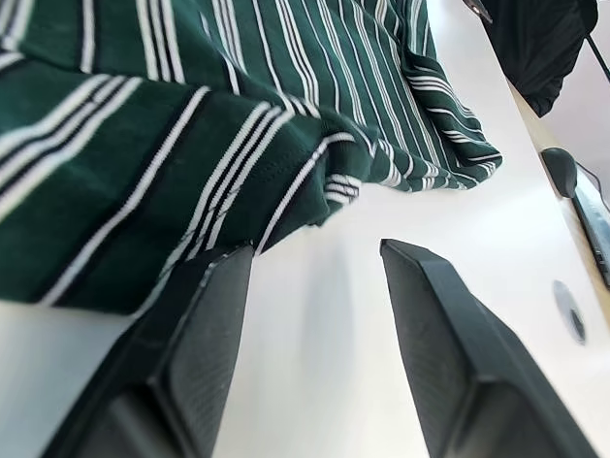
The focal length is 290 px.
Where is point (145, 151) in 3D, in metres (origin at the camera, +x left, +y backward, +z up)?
(0.044, -0.084, 0.021)

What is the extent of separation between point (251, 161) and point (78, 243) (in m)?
0.053

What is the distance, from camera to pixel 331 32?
19.4 cm

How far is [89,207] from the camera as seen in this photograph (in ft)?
0.250

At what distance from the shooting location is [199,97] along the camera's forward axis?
93mm

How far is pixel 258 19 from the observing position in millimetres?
144

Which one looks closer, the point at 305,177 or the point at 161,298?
the point at 161,298

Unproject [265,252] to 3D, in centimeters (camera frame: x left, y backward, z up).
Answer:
(1.4, -10.6, -0.9)

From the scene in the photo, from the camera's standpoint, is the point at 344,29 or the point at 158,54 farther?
the point at 344,29

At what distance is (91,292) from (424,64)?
28.1cm

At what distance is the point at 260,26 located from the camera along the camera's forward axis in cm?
14.3

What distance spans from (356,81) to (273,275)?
0.473 ft

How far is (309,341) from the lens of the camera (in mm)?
106

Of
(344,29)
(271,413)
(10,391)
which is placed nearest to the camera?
(10,391)

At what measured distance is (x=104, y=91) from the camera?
0.084 meters

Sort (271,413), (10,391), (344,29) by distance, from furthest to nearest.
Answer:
(344,29) → (271,413) → (10,391)

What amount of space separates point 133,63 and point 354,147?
0.082 meters

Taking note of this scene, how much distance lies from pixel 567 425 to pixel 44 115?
12.8 centimetres

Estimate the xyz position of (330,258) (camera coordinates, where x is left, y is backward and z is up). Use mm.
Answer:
(-11, -123, -12)

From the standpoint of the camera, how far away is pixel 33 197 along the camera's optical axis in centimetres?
7.2

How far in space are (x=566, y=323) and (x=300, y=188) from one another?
27.5 centimetres

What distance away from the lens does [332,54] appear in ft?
0.584

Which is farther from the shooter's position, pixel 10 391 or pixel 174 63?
pixel 174 63
